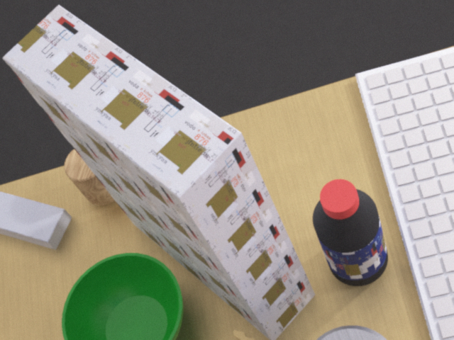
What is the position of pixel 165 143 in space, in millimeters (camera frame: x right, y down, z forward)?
(-40, -17, 573)

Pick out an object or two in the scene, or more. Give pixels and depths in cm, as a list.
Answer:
- bottle (350, 234): 71.8 cm

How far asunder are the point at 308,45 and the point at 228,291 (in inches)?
52.63

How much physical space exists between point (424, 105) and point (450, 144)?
0.167 feet

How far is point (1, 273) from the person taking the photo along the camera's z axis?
903mm

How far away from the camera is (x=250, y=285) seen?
694mm

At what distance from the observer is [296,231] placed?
33.15 inches

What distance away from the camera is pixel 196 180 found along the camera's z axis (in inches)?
21.82

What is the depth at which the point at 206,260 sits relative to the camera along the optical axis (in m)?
0.686

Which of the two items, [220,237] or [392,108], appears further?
[392,108]

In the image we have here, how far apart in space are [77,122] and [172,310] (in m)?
0.264

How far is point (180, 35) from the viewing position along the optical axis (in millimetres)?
2119

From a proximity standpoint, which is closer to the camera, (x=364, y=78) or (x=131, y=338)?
(x=131, y=338)

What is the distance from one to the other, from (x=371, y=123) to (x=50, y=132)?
4.381ft

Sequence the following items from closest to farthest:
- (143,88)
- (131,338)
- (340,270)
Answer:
(143,88)
(340,270)
(131,338)

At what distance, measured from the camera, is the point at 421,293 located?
0.767m

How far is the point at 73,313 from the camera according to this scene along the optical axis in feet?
2.690

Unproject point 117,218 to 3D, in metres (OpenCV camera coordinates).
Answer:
(-0.112, 0.050, 0.900)
